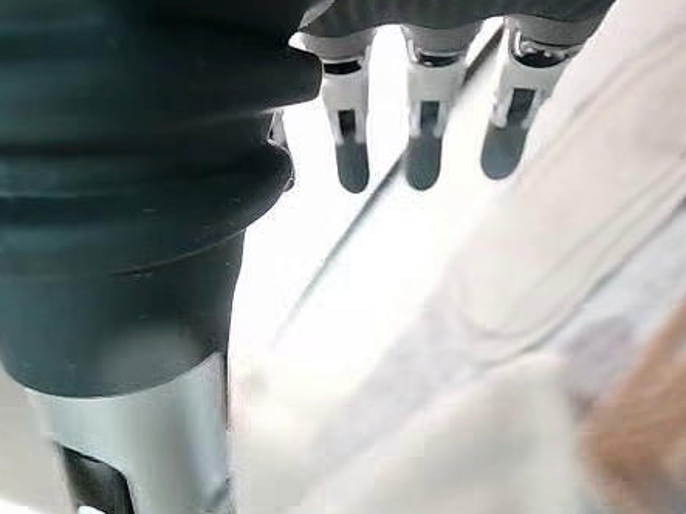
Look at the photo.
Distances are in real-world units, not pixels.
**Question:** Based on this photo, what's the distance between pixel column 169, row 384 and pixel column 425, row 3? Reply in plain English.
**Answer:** As the crow flies, pixel column 169, row 384 to pixel column 425, row 3 is 0.072 metres.

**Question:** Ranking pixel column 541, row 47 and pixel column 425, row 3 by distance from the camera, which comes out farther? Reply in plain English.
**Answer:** Of pixel column 541, row 47 and pixel column 425, row 3, the more distant from the viewpoint is pixel column 541, row 47.

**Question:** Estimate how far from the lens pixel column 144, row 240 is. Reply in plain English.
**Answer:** The picture puts pixel column 144, row 240 at a depth of 0.053 metres.

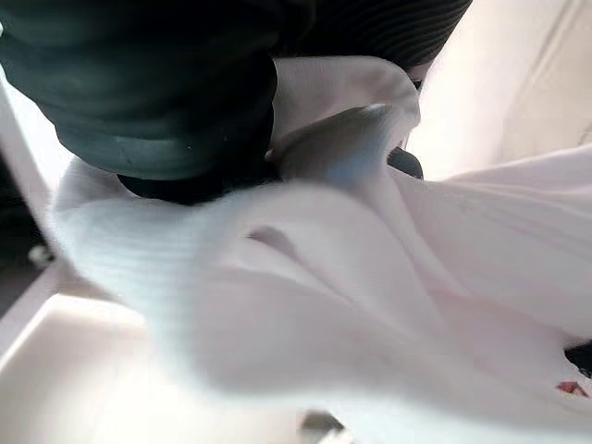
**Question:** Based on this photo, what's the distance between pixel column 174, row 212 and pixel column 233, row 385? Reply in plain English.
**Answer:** As the crow flies, pixel column 174, row 212 to pixel column 233, row 385 is 0.039 metres.

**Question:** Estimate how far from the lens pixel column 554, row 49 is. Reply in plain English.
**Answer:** The picture puts pixel column 554, row 49 at a depth of 0.916 metres.

